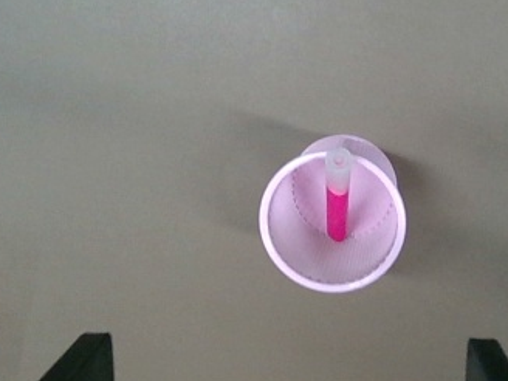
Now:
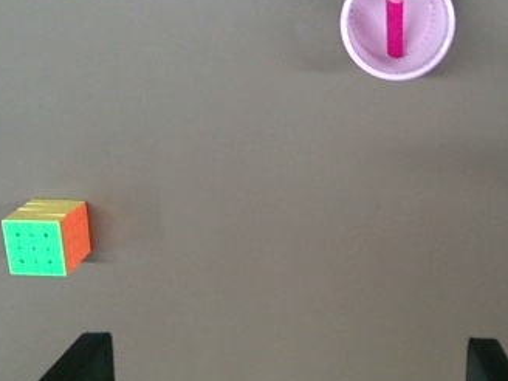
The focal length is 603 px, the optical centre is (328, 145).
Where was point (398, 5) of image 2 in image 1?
[341, 197]
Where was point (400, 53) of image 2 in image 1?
[343, 236]
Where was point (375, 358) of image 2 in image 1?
out of view
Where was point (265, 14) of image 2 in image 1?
[194, 148]
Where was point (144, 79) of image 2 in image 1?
[36, 188]
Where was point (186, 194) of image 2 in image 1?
[56, 332]
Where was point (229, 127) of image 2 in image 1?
[124, 268]
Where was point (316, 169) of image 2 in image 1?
[216, 342]
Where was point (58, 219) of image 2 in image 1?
out of view
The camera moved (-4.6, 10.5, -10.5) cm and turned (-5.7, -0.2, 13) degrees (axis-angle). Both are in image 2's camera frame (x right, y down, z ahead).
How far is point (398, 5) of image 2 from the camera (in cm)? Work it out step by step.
Match in image 1: (341, 197)
Lens distortion: small
Without the rotation = (341, 197) rotated by (5.7, 0.2, -13) degrees = (348, 133)
Shift in y = 133 − 5 = 128 px
Pixels from centre = 133 − 145 = -12 px
Depth = (focal length × move down − pixels from centre × move ahead) ÷ shift = (603 × 10.5 − (-12) × (-10.5)) ÷ 128 = (6331.5 − 126) ÷ 128 = 6205.5 ÷ 128 = 48.5 cm
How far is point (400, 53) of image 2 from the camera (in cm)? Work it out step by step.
Match in image 1: (343, 236)
Lens distortion: small
Without the rotation = (343, 236) rotated by (5.7, 0.2, -13) degrees = (358, 170)
Shift in y = 170 − 53 = 117 px
Pixels from centre = 170 − 145 = 25 px
Depth = (focal length × move down − pixels from centre × move ahead) ÷ shift = (603 × 10.5 − 25 × (-10.5)) ÷ 117 = (6331.5 − (-262.5)) ÷ 117 = 6594 ÷ 117 = 56.4 cm
